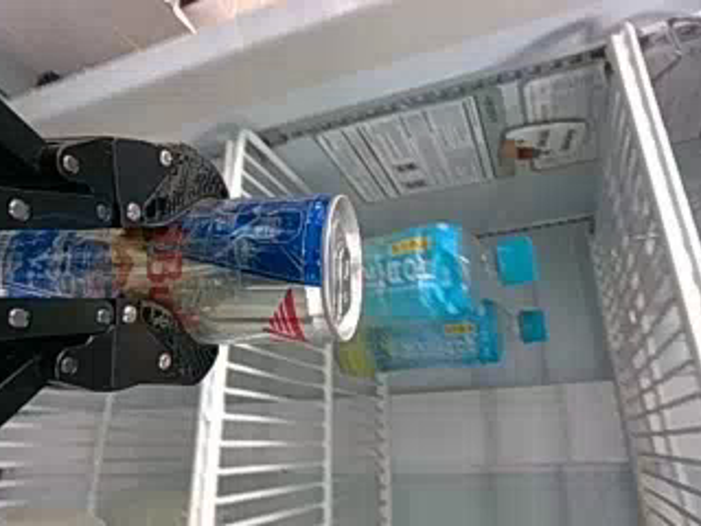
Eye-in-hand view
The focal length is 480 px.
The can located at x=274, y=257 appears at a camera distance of 15 cm.
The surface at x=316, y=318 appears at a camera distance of 15 cm.
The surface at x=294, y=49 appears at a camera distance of 33 cm.
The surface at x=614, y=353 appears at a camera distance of 51 cm.
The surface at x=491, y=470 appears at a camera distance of 54 cm.
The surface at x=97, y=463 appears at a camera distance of 54 cm.
